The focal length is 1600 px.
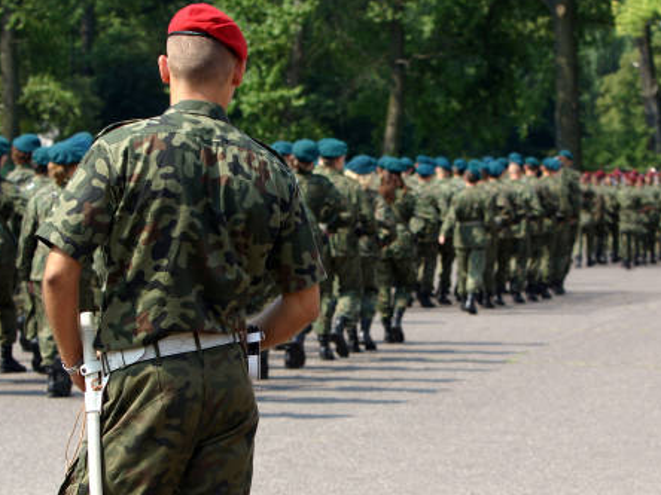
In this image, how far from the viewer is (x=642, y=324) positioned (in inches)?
697

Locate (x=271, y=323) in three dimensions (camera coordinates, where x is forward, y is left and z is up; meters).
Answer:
(4.09, 0.15, -0.19)

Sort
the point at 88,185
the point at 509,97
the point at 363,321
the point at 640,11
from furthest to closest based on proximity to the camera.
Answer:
1. the point at 509,97
2. the point at 640,11
3. the point at 363,321
4. the point at 88,185

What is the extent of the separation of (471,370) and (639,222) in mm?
18539

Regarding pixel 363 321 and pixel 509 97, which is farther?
pixel 509 97

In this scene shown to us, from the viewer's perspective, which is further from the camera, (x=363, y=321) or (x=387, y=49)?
(x=387, y=49)

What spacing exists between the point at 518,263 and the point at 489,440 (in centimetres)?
1243

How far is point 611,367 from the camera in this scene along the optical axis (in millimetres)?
13152

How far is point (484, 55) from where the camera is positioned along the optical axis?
145 feet

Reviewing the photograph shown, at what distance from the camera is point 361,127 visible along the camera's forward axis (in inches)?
2186

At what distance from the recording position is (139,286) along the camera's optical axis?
3799mm

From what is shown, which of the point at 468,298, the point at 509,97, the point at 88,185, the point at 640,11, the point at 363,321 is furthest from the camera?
the point at 509,97

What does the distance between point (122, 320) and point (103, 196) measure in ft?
0.99

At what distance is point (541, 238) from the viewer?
22.0 m

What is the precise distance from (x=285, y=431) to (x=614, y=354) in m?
5.55

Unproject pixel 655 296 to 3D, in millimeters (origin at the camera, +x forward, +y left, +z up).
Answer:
(22600, -4570, -691)

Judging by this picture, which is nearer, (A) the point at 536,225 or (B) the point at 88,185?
(B) the point at 88,185

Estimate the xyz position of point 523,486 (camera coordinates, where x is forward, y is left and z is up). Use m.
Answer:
(7.70, -0.93, -1.15)

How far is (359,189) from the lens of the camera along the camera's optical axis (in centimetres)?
1395

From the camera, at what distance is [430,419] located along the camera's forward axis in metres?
10.1

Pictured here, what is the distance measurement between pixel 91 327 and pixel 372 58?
40.8 m

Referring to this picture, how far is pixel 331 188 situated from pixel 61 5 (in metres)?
28.8

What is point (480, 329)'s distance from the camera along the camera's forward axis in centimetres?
1710
